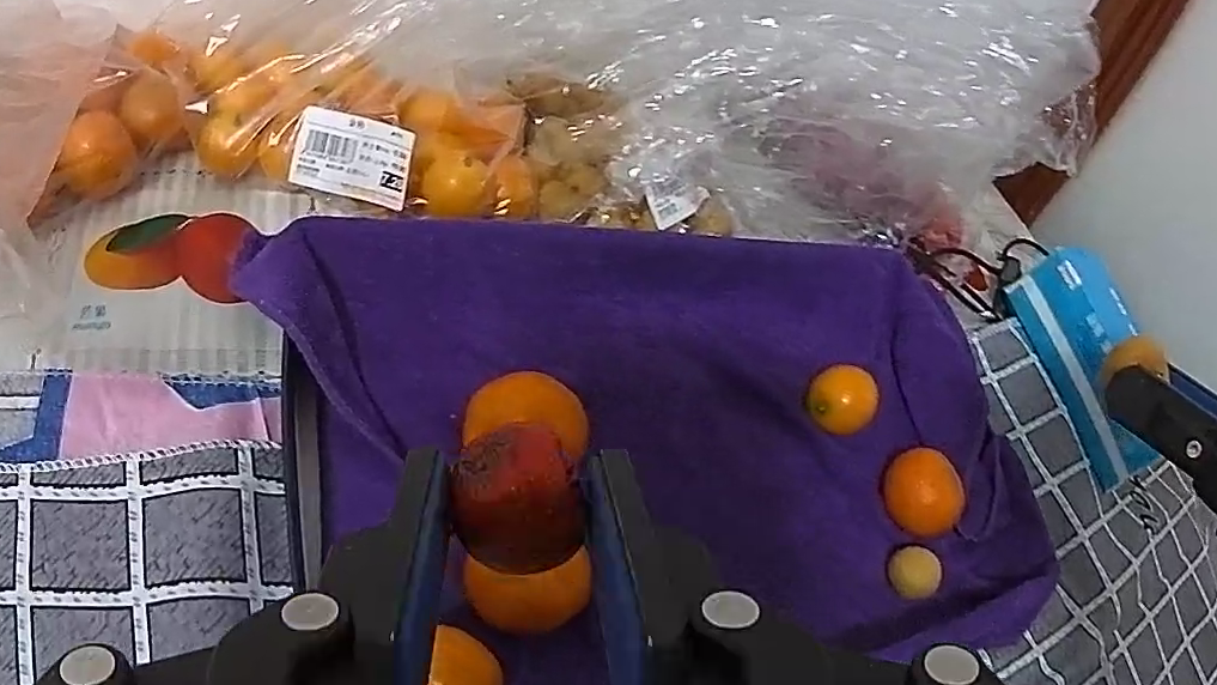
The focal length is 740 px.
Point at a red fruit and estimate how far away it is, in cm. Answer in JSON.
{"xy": [517, 520], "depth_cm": 10.9}
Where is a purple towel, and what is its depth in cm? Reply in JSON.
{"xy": [691, 347], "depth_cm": 33.3}
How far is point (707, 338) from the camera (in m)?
0.340
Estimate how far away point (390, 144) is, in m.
0.322
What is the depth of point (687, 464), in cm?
29.2
